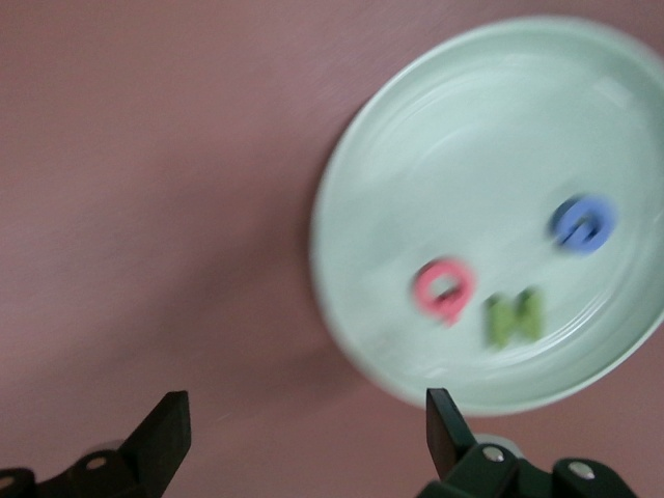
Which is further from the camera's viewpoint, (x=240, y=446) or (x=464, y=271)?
(x=240, y=446)

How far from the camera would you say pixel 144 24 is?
0.612ft

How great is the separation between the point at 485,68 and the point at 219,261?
167mm

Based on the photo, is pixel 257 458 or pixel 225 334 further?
pixel 257 458

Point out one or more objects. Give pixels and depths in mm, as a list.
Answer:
- blue letter [581,222]: 216 mm
- red-pink letter [445,289]: 227 mm
- green letter [514,316]: 232 mm

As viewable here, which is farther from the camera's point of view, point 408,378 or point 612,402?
point 612,402

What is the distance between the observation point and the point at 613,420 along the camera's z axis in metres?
0.265

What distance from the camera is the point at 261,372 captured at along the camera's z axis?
0.784 ft

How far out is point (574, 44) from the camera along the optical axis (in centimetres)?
18.0

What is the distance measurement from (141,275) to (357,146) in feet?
0.444

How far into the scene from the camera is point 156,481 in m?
0.119

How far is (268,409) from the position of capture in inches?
9.70

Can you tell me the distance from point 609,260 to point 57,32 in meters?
0.308

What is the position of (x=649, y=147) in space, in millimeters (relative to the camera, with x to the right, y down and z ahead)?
(162, -53, 204)

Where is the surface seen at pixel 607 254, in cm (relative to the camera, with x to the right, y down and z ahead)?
(15.6, 0.2, 22.7)

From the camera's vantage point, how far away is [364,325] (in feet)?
0.704

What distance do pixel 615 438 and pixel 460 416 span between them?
22.2 cm

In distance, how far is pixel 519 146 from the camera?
20.9cm
